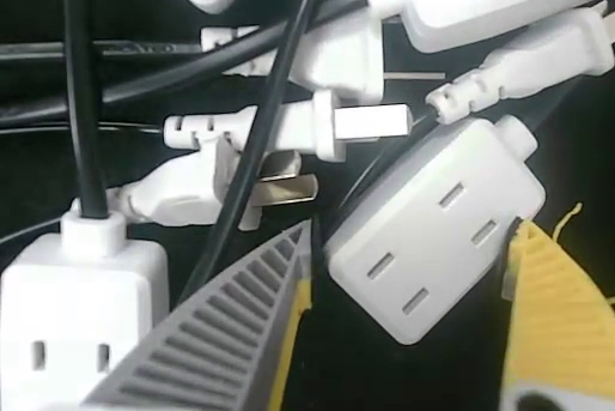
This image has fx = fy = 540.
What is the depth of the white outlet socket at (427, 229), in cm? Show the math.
Real size ≈ 5.3 cm
Opposite edges: (355, 302), (526, 131)
Size in the image = √((526 − 355)² + (302 − 131)²) = 242 px
Depth = focal length × real size ÷ size in the image = 540 × 5.3 ÷ 242 = 11.8 cm
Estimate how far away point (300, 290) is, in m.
0.113
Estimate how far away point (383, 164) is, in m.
0.130
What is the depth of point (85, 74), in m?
0.108
